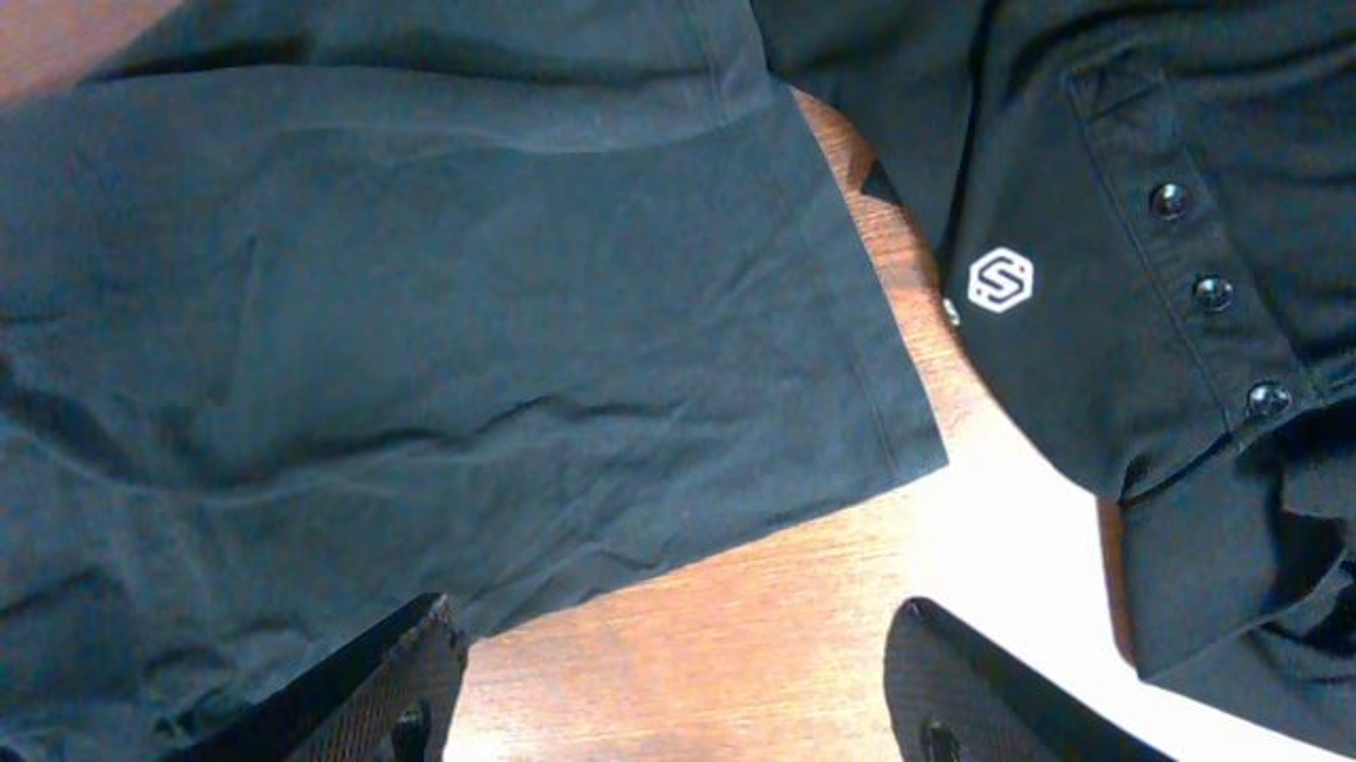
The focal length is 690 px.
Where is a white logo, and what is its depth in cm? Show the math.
Pixel: (1005, 271)
Edge pixels: (1001, 248), (1001, 312)
Apparent span = 312 - 248 = 64 px
Real span: about 2.4 cm
Depth = focal length * real span / apparent span = 690 * 2.4 / 64 = 25.9 cm
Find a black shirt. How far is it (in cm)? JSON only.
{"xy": [1113, 138], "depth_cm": 23.4}
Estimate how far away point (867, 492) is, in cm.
30.0
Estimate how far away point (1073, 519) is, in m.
0.285
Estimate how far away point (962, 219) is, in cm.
25.4
